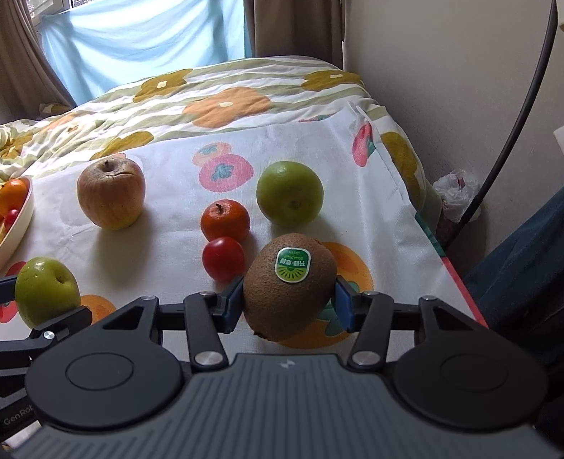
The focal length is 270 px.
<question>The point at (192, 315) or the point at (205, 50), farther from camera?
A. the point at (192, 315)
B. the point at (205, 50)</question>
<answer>B</answer>
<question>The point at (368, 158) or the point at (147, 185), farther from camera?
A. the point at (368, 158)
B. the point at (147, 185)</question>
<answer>B</answer>
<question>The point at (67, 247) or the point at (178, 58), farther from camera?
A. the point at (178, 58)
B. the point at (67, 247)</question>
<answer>A</answer>
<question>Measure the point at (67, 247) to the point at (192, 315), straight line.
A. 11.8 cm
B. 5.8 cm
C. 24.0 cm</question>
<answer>C</answer>
